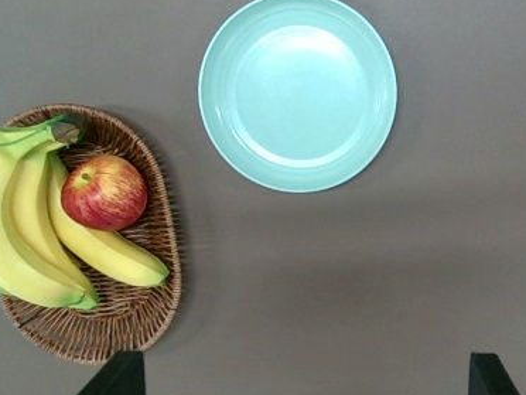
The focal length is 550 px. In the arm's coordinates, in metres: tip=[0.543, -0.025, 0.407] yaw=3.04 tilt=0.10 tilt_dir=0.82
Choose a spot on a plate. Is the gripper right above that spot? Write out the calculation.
Plate: at (297, 82)
Spot straight below the gripper: (357, 152)
Error right in the image ≈ -0.059 m
Error up in the image ≈ 0.070 m
Image right, in the arm's axes = (cos(yaw), sin(yaw)) = (cos(3.04), sin(3.04)) = (-0.995, 0.101)
Image up, in the arm's axes = (-sin(yaw), cos(yaw)) = (-0.101, -0.995)
Move = error right · image right + error up · image up = -0.059 · (-0.995, 0.101) + 0.070 · (-0.101, -0.995) = (0.052, -0.076) m
New position = tip + move = (0.543, -0.025) + (0.052, -0.076) = (0.595, -0.101) m
Length of the move = √(0.052² + (-0.076)²) = 0.092 m
Lined up (within 0.02 m)? 0.092 ≥ 0.02, so no
